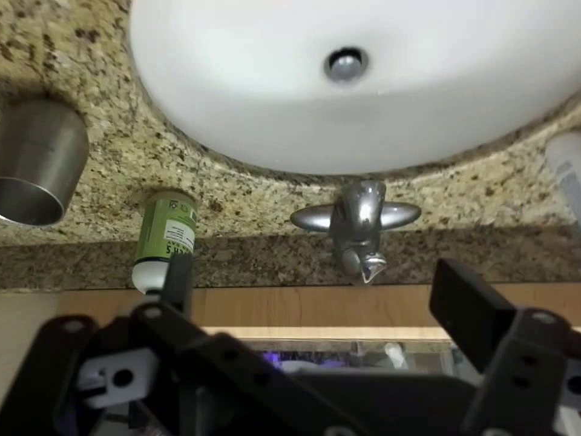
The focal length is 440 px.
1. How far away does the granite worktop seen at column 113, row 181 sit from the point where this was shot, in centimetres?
56.2 cm
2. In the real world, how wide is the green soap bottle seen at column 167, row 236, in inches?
2.6 in
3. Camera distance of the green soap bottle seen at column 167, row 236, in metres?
0.524 m
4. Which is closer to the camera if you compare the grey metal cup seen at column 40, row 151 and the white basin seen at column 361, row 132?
the grey metal cup
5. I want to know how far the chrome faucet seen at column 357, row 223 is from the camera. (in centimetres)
46.0 cm
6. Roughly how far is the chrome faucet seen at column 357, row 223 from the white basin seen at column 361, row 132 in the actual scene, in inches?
4.2 in
